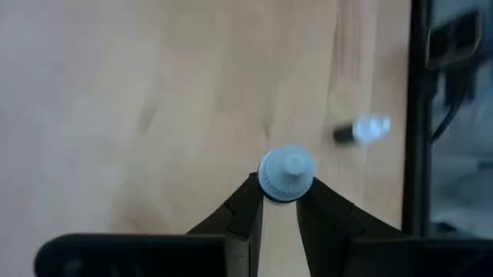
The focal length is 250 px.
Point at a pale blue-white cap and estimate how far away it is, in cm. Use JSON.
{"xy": [286, 175], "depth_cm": 7.7}
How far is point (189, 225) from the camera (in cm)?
16.8
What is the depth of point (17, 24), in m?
0.15
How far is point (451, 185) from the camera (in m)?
0.25
